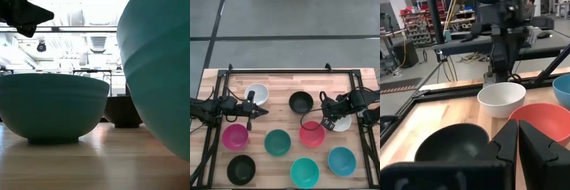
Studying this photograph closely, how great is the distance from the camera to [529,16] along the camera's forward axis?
0.35m

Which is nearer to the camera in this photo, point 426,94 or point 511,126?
point 511,126

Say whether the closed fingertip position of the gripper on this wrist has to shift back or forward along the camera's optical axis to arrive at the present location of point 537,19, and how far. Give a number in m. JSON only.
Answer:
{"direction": "forward", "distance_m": 0.229}

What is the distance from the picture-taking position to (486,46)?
2.997ft

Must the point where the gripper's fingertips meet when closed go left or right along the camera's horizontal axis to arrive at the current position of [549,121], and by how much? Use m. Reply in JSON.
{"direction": "right", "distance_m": 0.165}

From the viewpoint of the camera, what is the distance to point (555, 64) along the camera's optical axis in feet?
1.98

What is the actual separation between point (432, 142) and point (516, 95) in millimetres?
286

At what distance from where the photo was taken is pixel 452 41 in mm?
1053

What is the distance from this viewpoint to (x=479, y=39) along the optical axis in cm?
95.2

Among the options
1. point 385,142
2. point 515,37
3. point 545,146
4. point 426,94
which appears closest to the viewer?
point 545,146

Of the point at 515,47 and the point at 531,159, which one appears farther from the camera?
the point at 515,47

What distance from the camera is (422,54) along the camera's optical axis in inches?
203.61

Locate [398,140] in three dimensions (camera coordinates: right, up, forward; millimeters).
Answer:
(-222, -133, 538)

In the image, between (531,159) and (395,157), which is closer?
(531,159)

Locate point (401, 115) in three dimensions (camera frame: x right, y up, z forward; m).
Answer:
(-0.253, -0.071, 0.640)

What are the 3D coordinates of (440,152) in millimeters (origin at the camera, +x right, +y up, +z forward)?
(-76, -132, 406)

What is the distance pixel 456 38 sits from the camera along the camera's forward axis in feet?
3.50

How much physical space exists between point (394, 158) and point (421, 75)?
3.46m

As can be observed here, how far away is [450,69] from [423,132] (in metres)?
0.82

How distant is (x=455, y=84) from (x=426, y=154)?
0.51 m

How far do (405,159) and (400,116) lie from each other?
214 mm

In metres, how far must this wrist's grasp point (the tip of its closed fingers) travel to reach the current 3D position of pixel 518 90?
0.44

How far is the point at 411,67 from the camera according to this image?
4.41 metres

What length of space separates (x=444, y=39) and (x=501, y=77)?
0.58 metres

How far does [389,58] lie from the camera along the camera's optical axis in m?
4.33

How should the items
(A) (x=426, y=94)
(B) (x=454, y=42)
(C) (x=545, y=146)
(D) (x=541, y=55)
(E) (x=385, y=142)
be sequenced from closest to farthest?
(C) (x=545, y=146) < (E) (x=385, y=142) < (A) (x=426, y=94) < (D) (x=541, y=55) < (B) (x=454, y=42)

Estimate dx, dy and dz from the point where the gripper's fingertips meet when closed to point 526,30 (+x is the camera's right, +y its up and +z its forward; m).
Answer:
(0.085, 0.162, 0.256)
